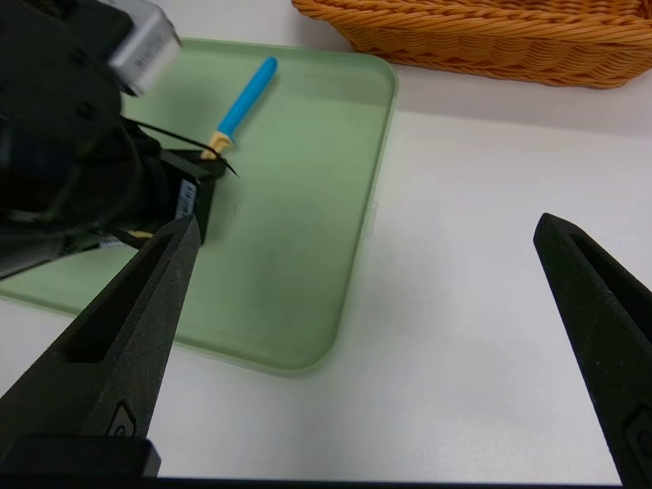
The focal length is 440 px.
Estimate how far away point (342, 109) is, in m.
0.371
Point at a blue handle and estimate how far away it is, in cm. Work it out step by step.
Location: (256, 87)
Edges: (224, 134), (274, 57)
Size in pixels = √((274 − 224)² + (134 − 57)²) = 92 px
Real size ≈ 8.1 cm
Depth = focal length × real size / size in pixels = 440 × 8.1 / 92 = 38.7 cm
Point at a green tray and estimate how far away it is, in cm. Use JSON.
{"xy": [261, 313], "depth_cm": 32.3}
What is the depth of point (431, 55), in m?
0.352
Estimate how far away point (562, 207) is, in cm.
31.7
